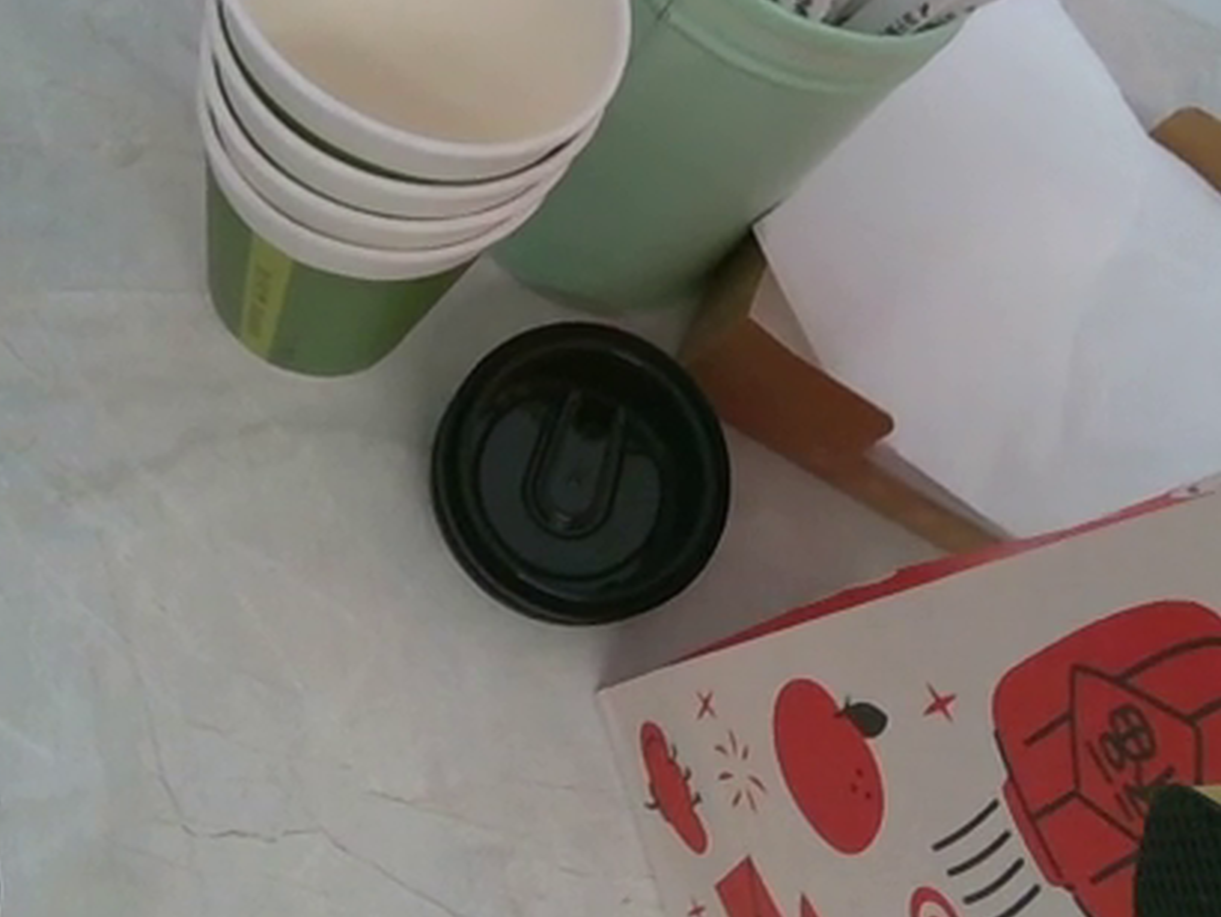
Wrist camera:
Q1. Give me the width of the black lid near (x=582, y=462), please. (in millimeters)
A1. 90mm

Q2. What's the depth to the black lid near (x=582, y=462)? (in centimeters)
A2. 36.4cm

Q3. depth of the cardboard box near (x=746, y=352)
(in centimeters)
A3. 37.2cm

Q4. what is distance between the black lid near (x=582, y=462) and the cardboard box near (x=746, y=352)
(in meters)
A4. 0.063m

